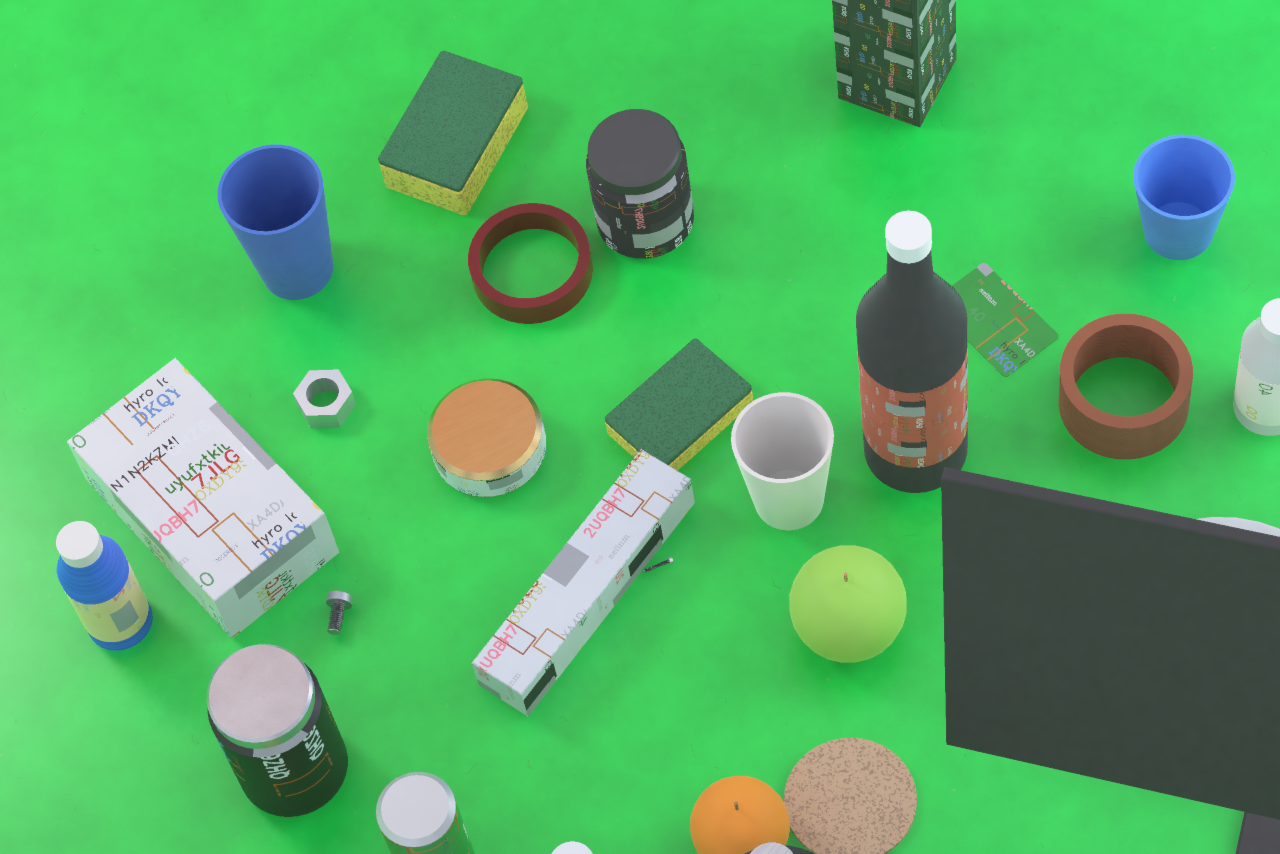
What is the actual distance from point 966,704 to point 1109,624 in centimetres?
18.5

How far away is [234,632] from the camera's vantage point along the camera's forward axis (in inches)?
94.50

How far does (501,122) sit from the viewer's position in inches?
100.76

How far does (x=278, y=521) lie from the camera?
93.48 inches

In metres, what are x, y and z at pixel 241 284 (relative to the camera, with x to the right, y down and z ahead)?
(-0.306, -0.109, 2.549)

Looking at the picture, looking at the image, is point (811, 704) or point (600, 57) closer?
point (811, 704)

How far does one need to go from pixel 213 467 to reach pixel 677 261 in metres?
0.391

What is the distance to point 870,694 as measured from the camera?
234.0cm

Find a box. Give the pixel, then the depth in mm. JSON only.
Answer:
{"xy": [583, 582], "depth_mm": 2358}

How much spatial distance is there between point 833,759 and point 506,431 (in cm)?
34.5

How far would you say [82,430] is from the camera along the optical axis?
95.46 inches

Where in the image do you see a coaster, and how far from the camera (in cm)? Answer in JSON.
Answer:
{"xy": [850, 798], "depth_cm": 229.9}

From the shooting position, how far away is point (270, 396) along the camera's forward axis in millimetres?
2499

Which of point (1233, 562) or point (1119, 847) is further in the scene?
point (1119, 847)

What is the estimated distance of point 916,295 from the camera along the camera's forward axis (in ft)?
7.251

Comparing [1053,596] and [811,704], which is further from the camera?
[811,704]

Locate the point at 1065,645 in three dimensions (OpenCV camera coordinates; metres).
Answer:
(0.255, 0.131, 1.990)

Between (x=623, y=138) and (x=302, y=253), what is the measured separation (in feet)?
0.834

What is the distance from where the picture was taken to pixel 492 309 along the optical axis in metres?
2.510
